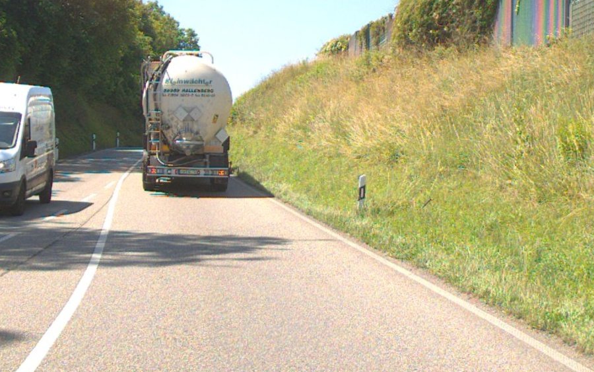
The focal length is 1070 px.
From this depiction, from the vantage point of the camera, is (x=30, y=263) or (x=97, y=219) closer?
(x=30, y=263)

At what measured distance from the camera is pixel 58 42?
62.0 meters

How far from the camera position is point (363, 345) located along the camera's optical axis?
8.44 metres

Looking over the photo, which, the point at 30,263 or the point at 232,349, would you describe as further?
the point at 30,263

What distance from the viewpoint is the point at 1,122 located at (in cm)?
2350

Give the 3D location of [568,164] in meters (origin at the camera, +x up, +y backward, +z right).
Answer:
(0.32, -16.62, 4.24)

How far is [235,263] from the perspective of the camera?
14.0 metres

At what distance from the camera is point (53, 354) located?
8117 millimetres

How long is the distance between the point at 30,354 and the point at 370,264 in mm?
6510

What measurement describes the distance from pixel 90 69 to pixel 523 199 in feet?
197

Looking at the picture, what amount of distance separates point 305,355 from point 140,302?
10.3 feet

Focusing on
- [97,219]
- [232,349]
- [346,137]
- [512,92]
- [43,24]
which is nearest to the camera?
[232,349]

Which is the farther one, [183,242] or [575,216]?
[183,242]

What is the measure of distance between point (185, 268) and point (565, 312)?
18.7ft

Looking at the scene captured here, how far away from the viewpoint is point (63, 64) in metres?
64.0

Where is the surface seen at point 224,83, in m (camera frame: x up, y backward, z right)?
(2.69, -29.36, -1.99)

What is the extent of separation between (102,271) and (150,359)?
213 inches

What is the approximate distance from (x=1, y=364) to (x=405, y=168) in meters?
19.6

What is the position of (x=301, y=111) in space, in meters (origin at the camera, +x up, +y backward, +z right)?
(2.89, -43.14, 0.17)

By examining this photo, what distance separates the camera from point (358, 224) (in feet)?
61.4

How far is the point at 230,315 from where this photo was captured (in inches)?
386

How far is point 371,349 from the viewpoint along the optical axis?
27.1 ft

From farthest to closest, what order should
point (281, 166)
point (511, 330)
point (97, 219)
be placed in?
point (281, 166) > point (97, 219) > point (511, 330)
